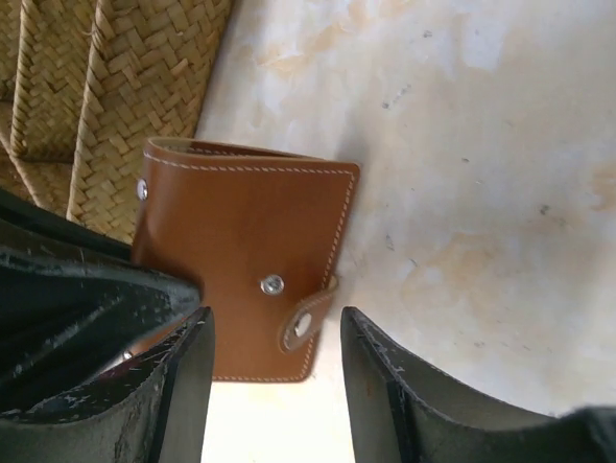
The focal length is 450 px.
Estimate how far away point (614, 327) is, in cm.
12.3
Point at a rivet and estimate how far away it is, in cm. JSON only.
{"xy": [273, 282], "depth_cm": 17.7}
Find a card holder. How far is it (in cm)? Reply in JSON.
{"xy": [245, 208], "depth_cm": 15.6}
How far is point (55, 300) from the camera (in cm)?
12.8
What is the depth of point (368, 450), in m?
0.101
